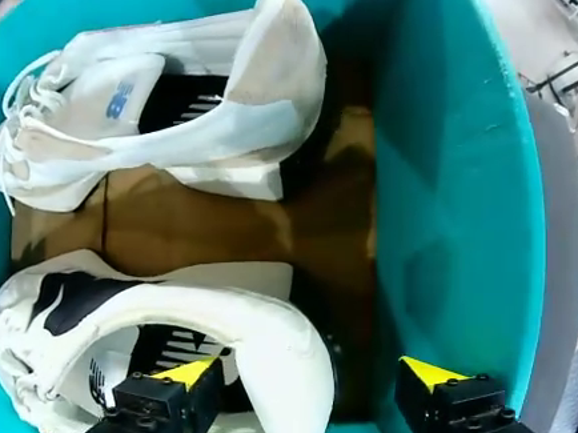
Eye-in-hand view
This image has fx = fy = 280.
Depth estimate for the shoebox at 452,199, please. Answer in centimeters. 10.1
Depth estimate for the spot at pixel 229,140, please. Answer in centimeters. 11.2
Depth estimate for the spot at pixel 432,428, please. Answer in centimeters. 5.9
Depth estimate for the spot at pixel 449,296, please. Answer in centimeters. 9.8
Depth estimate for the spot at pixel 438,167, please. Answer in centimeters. 11.2
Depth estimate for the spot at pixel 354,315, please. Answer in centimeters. 18.2
